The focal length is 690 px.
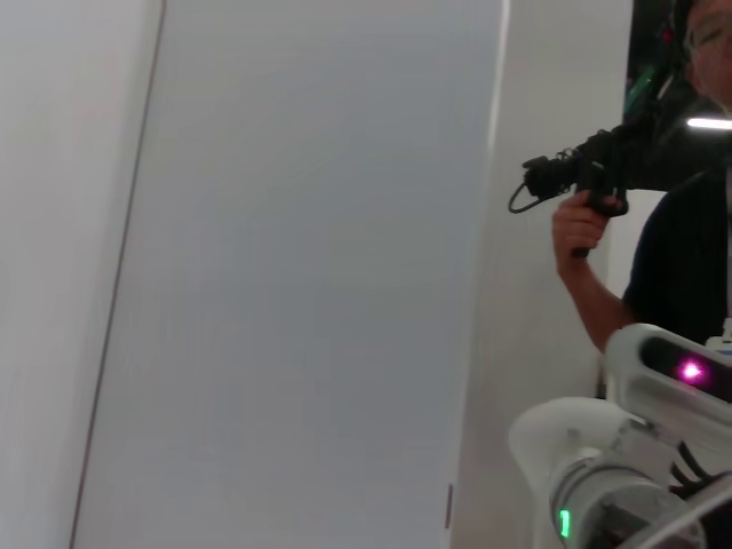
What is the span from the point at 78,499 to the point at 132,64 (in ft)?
1.564

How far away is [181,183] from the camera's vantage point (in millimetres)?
786

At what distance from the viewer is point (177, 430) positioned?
75.5 centimetres

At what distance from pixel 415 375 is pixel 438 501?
0.128 m

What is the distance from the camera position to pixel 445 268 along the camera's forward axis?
2.411 feet

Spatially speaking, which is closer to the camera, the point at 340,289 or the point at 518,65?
the point at 340,289

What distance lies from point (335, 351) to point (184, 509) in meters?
0.231

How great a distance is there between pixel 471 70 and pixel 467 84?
1.6 centimetres

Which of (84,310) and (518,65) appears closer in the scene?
(84,310)

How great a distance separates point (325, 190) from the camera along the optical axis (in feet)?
2.499

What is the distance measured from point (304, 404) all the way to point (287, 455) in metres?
0.056

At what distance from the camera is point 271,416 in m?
0.743

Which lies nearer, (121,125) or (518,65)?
(121,125)

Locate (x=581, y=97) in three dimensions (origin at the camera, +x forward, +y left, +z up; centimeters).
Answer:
(166.8, -53.0, 42.8)

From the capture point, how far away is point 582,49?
1.682 metres

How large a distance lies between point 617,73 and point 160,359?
135.5 cm

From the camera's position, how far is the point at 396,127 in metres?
0.759

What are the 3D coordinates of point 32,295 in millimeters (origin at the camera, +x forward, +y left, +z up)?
(643, 298, -17)

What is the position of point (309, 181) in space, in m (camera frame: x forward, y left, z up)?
(0.765, 0.054, 0.106)

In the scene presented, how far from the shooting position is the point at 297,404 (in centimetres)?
74.1

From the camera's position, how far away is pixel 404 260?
0.742 m
